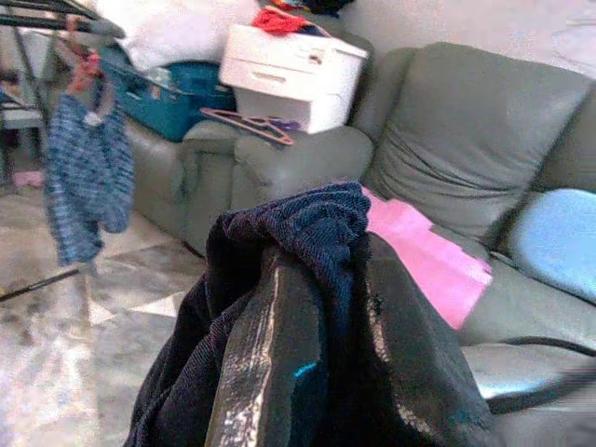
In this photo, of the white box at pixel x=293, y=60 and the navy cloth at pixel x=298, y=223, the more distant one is the white box.
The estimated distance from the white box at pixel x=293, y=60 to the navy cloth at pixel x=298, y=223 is 1141 millimetres.
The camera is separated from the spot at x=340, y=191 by 87 millimetres.
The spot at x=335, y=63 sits 1131 millimetres from the camera.
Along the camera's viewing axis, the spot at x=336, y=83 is 1197 millimetres out.
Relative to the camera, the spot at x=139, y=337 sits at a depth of 1080 millimetres.
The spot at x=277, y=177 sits 1077 millimetres from the camera.
